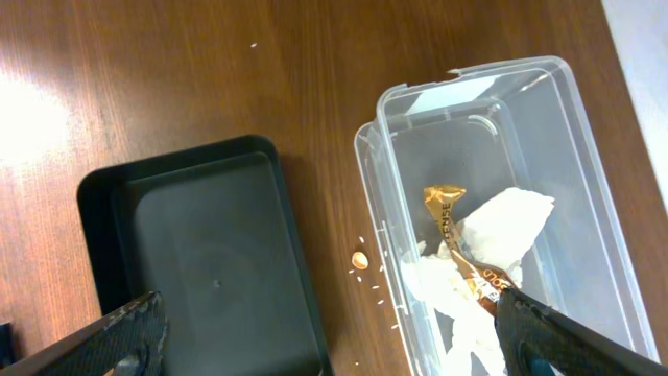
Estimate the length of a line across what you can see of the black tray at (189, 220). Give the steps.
Real size ≈ 19.1 cm
Opposite edges: (100, 298), (301, 252)
Apparent size = sqrt((301 - 100)^2 + (298 - 252)^2) = 206 px
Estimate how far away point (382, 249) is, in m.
0.375
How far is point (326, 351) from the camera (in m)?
0.347
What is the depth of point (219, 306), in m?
0.348
